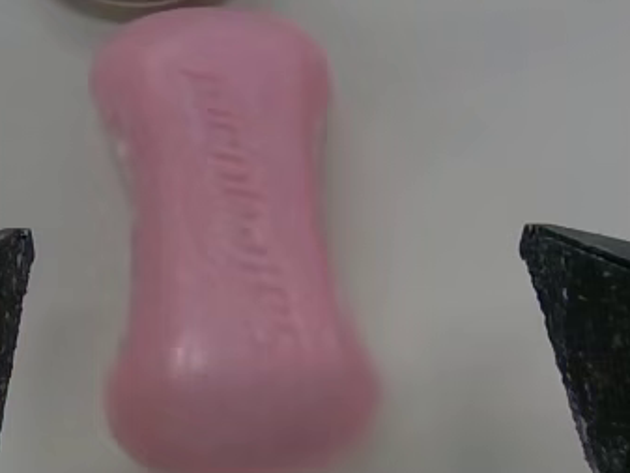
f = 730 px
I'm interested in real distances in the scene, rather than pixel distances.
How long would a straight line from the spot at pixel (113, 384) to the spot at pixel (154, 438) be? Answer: ~0.012 metres
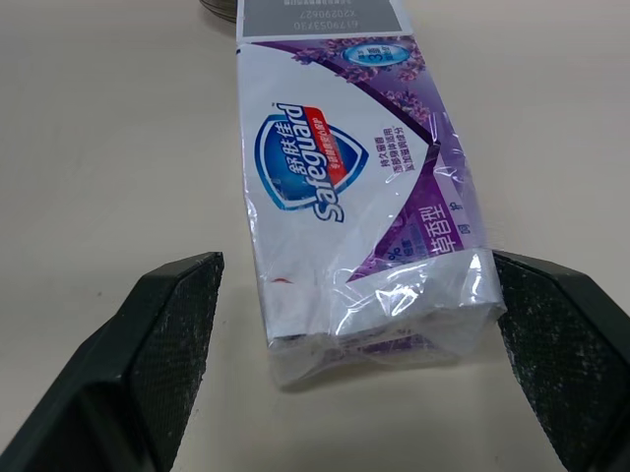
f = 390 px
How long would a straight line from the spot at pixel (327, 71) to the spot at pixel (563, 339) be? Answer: ~0.100 metres
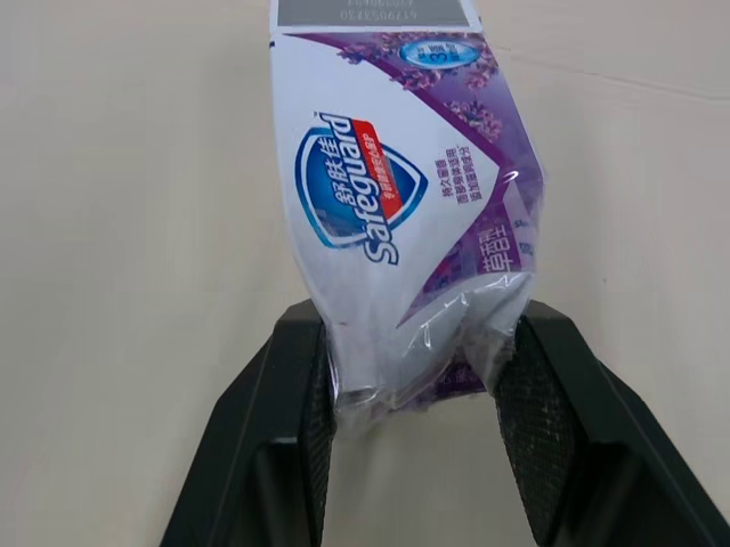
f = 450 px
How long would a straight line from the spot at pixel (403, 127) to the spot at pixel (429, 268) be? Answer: ~0.036 metres
